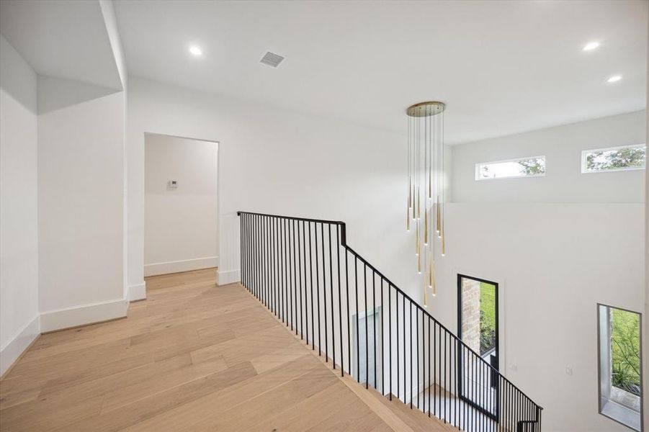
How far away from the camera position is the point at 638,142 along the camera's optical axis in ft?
14.4

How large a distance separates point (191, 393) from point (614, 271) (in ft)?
19.7

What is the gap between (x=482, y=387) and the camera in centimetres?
562

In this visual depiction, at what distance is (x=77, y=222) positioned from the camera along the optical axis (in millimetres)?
2426

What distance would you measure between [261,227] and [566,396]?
6039 mm

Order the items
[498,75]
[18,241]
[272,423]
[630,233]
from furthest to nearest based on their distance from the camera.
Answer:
1. [630,233]
2. [498,75]
3. [18,241]
4. [272,423]

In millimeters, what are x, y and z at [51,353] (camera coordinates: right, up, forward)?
(-2121, -1072, 2018)

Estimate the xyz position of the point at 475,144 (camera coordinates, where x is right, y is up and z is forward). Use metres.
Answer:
(3.88, 1.85, 6.70)

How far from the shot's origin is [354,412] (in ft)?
4.98

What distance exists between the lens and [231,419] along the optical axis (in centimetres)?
143

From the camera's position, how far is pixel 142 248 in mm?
3236

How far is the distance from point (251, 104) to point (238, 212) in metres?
1.69

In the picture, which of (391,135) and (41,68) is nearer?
(41,68)

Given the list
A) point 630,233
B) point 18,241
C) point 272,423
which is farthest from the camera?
point 630,233

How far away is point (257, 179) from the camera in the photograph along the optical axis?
4.05 metres

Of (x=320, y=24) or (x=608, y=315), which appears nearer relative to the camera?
(x=320, y=24)

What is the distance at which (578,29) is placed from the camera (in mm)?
2357

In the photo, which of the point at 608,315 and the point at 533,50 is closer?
the point at 533,50

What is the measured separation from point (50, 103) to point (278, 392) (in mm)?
3067

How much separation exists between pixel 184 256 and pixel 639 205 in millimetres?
7279

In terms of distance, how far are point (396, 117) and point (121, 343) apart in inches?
198

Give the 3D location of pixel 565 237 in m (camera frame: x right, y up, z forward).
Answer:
(4.34, -0.38, 4.67)

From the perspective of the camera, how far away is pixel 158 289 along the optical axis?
3.65 m
